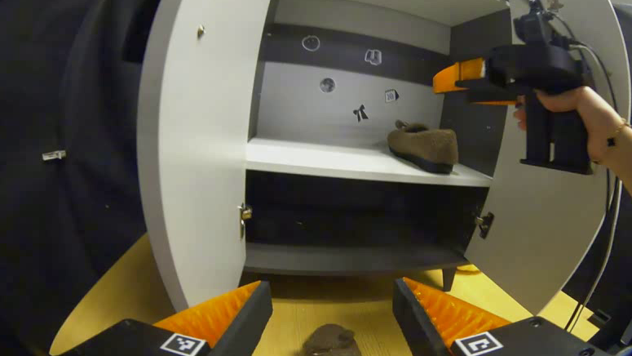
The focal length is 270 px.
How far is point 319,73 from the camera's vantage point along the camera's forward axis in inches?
23.59

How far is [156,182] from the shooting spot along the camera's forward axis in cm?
12.8

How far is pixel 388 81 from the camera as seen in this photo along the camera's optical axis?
613 millimetres

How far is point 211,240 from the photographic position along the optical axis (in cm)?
23.4

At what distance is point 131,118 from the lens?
27.68 inches

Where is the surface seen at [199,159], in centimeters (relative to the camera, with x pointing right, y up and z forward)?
(-9.1, 1.5, 18.8)

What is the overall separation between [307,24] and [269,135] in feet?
1.13

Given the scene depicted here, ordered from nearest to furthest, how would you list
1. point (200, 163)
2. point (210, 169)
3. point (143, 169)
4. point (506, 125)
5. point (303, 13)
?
point (143, 169) → point (200, 163) → point (210, 169) → point (506, 125) → point (303, 13)

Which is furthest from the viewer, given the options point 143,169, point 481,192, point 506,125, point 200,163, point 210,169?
point 481,192

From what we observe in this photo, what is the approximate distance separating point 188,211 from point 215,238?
82mm

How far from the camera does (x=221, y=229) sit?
270 millimetres

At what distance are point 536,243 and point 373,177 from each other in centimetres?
31.8

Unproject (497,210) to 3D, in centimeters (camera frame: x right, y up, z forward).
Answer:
(34.6, -7.6, 40.9)

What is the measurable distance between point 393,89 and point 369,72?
8.1cm

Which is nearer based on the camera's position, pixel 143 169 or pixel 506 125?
pixel 143 169

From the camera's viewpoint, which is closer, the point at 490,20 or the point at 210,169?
the point at 210,169

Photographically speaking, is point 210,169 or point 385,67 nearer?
point 210,169

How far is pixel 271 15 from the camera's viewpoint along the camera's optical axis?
19.06 inches

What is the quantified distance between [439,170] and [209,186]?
382 mm

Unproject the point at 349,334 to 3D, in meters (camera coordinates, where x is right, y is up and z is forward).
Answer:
(0.052, -0.304, 0.369)

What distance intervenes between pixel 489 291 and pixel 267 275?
55.5 cm

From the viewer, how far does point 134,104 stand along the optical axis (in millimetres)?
690

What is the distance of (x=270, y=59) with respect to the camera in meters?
0.58
